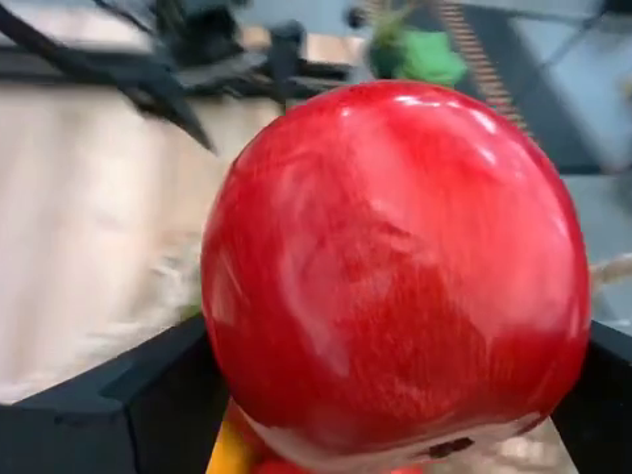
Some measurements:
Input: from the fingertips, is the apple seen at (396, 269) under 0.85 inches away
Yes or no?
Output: no
